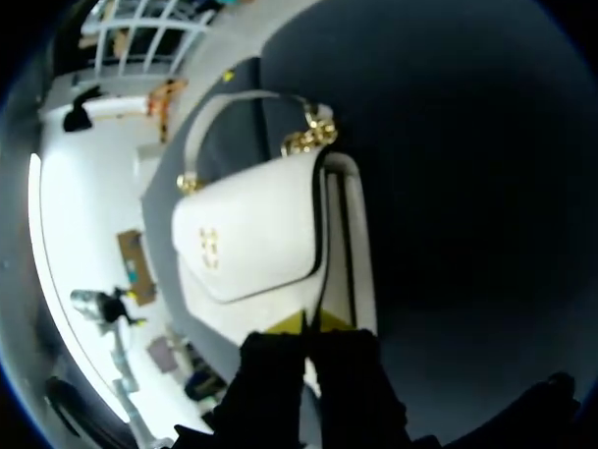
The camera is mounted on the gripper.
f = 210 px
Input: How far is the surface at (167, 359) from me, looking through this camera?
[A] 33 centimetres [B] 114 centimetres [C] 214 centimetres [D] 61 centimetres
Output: C
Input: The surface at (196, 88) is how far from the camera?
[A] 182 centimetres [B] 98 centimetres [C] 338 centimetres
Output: A
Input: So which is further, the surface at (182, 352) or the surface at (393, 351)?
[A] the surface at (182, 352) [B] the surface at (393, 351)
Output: A
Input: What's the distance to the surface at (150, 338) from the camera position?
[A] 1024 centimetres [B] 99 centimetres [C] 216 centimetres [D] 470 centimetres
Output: C
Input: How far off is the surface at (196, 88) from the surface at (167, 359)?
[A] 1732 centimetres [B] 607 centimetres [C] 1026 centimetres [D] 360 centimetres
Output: D
